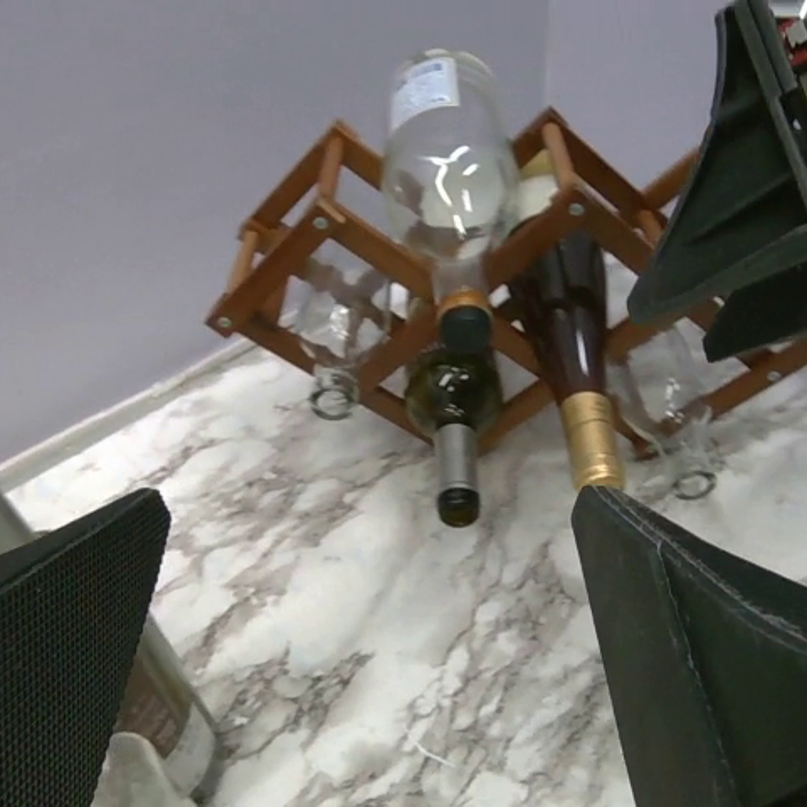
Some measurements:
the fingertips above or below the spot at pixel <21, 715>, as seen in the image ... above
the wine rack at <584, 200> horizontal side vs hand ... right
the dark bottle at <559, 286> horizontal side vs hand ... right
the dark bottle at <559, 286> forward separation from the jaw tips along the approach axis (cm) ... 29.6
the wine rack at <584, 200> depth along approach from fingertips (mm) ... 292
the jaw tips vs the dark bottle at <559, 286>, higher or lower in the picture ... lower
